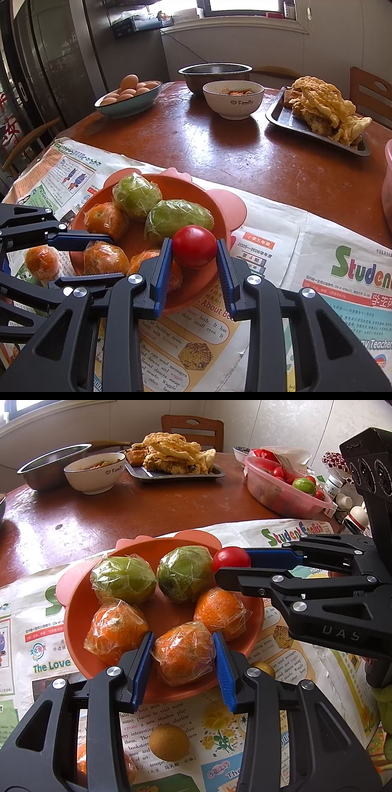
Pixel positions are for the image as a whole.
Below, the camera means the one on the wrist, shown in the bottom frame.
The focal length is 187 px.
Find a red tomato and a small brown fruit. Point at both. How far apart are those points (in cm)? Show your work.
Red tomato: at (231, 558), depth ≈ 13.4 cm
Small brown fruit: at (169, 742), depth ≈ 8.4 cm
Gap in the image plane ≈ 12.2 cm
Depth gap = 13.4 − 8.4 = 5.0 cm
Total distance = √(gap in the image plane² + depth gap²) = √(12.2² + 5.0²) = 13.2 cm
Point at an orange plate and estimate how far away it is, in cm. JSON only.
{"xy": [77, 617], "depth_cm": 12.1}
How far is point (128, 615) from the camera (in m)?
0.114
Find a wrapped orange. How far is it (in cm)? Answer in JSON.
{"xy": [183, 653], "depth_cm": 10.0}
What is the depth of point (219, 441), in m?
0.865
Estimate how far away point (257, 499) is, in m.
0.310
